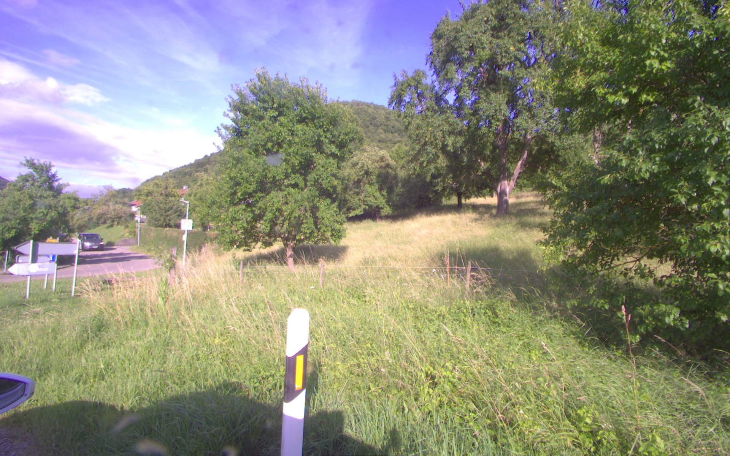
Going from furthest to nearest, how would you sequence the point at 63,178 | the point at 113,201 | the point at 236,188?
the point at 113,201, the point at 63,178, the point at 236,188

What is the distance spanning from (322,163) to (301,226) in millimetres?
2538

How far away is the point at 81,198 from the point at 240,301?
24.2 m

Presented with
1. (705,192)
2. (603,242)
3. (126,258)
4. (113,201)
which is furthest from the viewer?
(113,201)

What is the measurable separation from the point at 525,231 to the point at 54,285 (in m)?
19.2

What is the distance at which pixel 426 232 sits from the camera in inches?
967

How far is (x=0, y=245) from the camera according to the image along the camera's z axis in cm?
2104

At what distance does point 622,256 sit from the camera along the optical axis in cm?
526

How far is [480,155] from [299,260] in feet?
53.4

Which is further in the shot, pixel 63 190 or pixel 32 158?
pixel 63 190

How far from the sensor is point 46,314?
7238mm

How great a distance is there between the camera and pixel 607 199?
4618 millimetres

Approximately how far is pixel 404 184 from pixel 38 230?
28442 mm

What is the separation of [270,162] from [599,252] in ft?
39.0

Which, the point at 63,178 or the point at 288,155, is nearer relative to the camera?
the point at 288,155

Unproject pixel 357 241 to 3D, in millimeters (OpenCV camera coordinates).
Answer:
(-595, 451, 28056)

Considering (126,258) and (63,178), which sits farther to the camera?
(126,258)

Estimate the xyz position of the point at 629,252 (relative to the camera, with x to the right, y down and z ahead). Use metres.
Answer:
(3.62, 0.23, 5.13)

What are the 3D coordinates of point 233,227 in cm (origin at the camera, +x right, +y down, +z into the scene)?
(-467, -24, 1322)

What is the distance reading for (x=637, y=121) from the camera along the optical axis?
475cm

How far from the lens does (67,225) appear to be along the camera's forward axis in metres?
23.7

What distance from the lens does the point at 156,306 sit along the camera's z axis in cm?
674

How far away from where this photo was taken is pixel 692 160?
337cm
